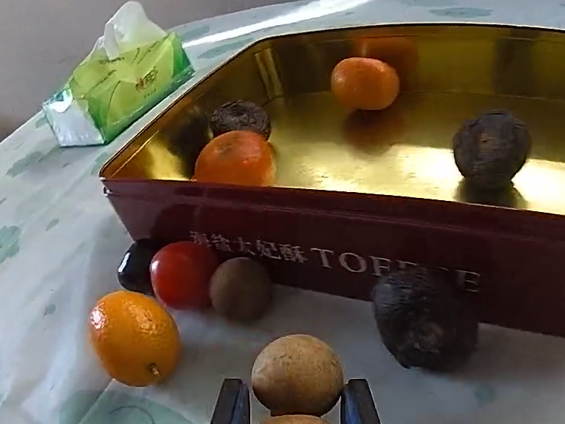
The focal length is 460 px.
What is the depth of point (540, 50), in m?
0.21
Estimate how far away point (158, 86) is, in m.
0.40
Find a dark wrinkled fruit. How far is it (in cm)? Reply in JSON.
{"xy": [422, 320], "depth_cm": 13.3}
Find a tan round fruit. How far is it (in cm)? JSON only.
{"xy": [296, 374], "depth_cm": 11.2}
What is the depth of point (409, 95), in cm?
27.7
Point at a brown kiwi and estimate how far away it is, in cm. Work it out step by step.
Pixel: (241, 288)
Edge pixels: (241, 257), (241, 324)
Size in the image = 324 - 257 = 67 px
Physical size ≈ 2.6 cm
Distance from the camera = focal length * physical size / size in the image = 460 * 2.6 / 67 = 17.9 cm
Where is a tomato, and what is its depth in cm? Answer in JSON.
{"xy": [183, 273], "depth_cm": 17.9}
